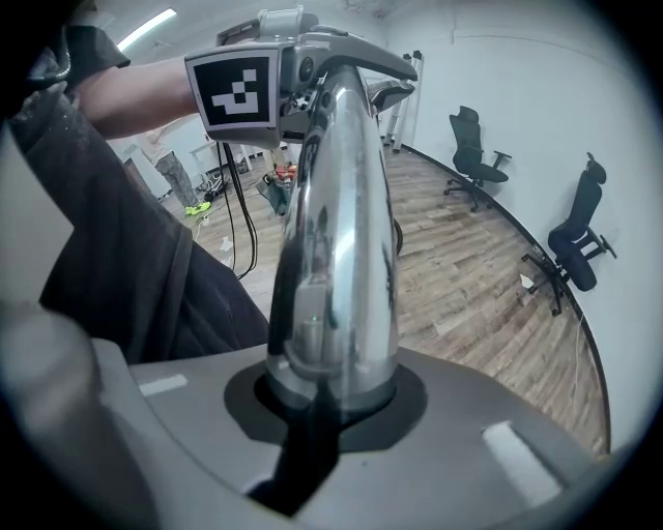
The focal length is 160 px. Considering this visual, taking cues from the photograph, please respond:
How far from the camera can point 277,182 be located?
124.5 cm

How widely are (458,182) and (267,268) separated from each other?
8.202ft

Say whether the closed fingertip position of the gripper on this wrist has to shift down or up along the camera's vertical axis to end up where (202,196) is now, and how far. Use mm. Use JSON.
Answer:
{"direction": "up", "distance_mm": 1040}

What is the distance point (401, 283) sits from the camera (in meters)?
0.960

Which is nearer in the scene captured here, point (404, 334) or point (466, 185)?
point (404, 334)

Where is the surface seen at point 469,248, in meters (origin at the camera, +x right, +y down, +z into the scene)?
(1.182, -0.076, 1.070)

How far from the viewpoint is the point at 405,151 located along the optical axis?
101.75 inches

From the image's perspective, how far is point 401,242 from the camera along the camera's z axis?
1161 mm

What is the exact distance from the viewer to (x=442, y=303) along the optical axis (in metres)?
0.841

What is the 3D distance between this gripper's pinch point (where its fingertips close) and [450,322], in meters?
1.032

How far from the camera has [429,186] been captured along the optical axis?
1.694m

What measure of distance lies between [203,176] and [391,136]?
150.43 inches

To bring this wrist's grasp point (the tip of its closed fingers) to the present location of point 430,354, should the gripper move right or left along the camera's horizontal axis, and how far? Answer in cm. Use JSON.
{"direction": "right", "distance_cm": 54.4}

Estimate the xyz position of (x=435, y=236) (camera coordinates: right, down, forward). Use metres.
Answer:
(0.895, -0.183, 1.182)

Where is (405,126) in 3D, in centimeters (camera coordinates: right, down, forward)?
(137.9, -241.7, 221.2)

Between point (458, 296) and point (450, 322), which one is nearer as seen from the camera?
point (450, 322)

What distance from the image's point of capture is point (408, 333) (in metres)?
0.767

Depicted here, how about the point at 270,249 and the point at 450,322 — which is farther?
the point at 270,249

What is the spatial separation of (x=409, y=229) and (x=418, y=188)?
31.97 inches

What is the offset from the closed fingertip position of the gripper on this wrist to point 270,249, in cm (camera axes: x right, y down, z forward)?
(-48.2, -11.8, 112.7)

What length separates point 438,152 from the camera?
2.009 metres

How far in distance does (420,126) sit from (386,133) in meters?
0.711

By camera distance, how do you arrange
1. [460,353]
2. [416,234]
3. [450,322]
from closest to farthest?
[460,353] → [450,322] → [416,234]

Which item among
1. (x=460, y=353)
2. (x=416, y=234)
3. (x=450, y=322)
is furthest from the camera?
(x=416, y=234)

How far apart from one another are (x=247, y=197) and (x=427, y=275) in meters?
2.177

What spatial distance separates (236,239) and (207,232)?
518 mm

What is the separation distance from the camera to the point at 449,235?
3.866ft
